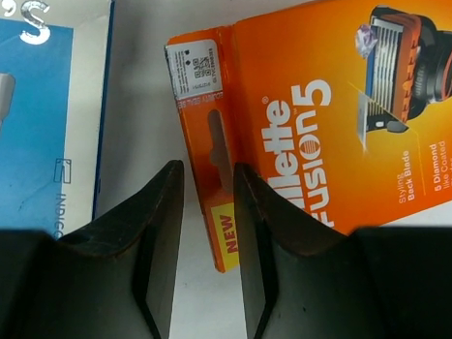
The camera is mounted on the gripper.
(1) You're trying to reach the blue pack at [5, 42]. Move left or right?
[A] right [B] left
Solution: B
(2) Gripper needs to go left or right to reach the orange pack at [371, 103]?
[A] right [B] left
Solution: A
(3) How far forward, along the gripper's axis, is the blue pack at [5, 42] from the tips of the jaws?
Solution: 5 mm
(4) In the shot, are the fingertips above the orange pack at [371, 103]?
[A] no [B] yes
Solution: A
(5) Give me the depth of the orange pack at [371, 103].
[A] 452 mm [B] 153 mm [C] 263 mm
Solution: B
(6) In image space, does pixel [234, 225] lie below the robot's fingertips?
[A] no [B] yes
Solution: B
